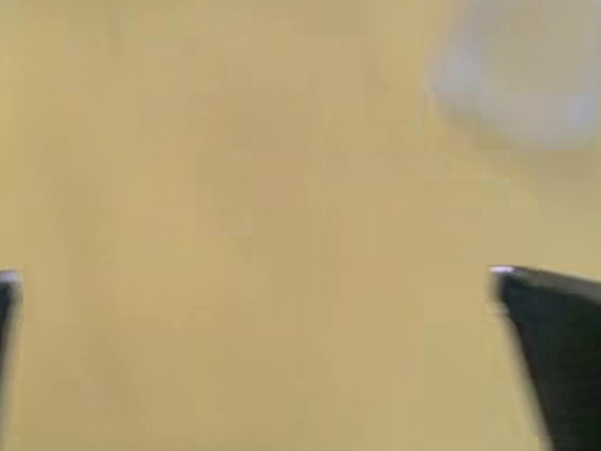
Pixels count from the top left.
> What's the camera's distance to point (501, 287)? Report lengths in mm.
Somewhere near 110 mm.
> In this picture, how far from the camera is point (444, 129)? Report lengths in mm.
Maybe 183 mm.
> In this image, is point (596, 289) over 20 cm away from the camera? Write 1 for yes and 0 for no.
0
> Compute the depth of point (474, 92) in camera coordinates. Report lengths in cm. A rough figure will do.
Maybe 19 cm.
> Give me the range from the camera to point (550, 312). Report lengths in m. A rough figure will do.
Close to 0.10 m.
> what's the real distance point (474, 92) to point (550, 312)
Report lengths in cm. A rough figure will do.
That's roughly 10 cm.
